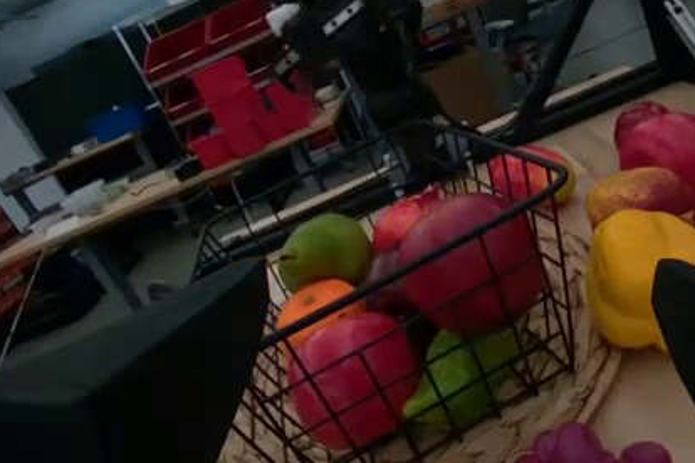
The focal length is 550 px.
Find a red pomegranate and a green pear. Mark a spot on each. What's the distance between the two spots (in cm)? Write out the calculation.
Red pomegranate: pixel (370, 332), depth ≈ 31.1 cm
Green pear: pixel (328, 245), depth ≈ 44.4 cm
Gap in the image plane ≈ 6.0 cm
Depth gap = 44.4 − 31.1 = 13.3 cm
Straight-line distance = √(gap in the image plane² + depth gap²) = √(6.0² + 13.3²) = 14.6 cm
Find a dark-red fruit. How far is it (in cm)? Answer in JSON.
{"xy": [645, 455], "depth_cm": 23.4}
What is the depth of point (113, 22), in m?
4.617
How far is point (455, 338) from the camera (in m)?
0.320
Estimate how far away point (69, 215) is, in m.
2.564
